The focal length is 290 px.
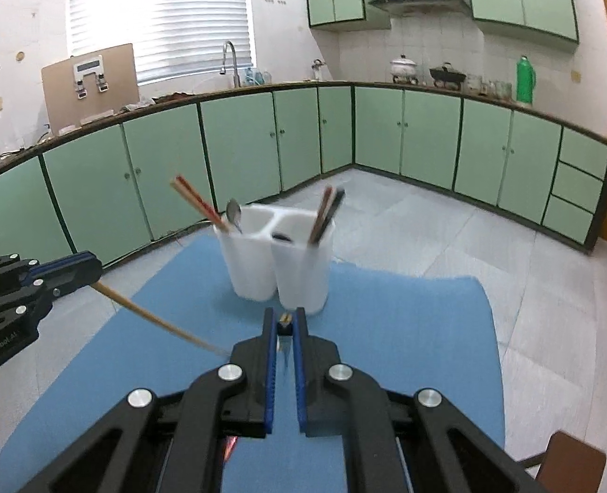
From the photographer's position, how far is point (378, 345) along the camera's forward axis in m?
0.343

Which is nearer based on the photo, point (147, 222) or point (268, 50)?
point (147, 222)

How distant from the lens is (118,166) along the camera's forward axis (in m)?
1.148

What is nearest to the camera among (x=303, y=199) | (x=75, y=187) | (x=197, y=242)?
(x=197, y=242)

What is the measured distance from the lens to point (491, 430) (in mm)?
219

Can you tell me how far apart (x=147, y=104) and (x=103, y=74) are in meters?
0.337

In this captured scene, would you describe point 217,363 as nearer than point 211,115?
Yes

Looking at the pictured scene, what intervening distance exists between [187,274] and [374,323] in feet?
1.058

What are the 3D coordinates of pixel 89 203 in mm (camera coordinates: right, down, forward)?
(-1025, -209, 1099)

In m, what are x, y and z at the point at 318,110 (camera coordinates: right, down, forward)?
(0.118, -0.976, 1.921)

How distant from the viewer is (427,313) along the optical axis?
15.11 inches

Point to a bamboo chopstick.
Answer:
[161,322]

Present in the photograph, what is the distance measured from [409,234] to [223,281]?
127.2cm

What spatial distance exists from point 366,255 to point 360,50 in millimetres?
2215

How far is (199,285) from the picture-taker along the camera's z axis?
45.2 centimetres

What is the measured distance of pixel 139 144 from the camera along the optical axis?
118.9 cm

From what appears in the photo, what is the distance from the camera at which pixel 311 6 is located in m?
1.968

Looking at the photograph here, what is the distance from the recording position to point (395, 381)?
0.297 meters
